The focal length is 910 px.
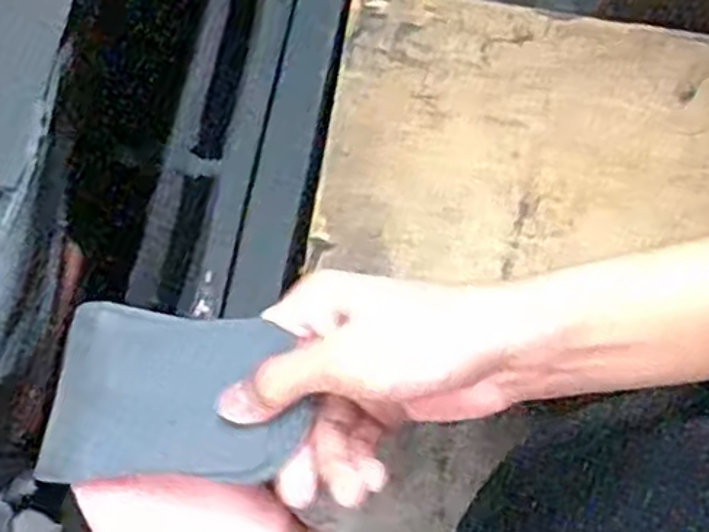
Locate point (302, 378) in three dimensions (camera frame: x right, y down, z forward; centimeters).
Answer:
(-2.2, 4.7, 38.0)

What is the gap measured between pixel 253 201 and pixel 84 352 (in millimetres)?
483

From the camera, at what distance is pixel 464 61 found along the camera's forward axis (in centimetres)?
102.2

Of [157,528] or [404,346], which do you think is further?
[157,528]

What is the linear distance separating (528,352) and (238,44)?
595 millimetres

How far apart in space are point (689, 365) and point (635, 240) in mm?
594

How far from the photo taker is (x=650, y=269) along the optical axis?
0.398m

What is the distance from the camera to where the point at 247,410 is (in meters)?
0.399

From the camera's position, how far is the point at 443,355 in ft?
1.241

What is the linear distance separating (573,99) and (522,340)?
0.675 m

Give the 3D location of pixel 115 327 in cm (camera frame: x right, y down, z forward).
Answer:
(-12.1, 3.1, 46.3)

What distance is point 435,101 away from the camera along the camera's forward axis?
1.007 metres

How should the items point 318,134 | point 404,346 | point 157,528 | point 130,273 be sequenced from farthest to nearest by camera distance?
point 318,134 → point 130,273 → point 157,528 → point 404,346

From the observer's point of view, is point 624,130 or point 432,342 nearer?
point 432,342

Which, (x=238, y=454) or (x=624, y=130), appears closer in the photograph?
(x=238, y=454)

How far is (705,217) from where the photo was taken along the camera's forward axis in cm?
97.7

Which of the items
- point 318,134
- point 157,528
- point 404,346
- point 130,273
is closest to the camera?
point 404,346

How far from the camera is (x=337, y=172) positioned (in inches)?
38.27

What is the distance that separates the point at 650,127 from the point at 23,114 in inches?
30.32

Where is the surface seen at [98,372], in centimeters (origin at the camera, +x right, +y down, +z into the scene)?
(-12.8, 5.3, 45.3)

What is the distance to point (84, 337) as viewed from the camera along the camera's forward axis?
0.465 meters

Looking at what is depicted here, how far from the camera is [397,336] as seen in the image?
0.382 metres

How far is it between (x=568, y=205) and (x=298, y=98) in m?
0.308
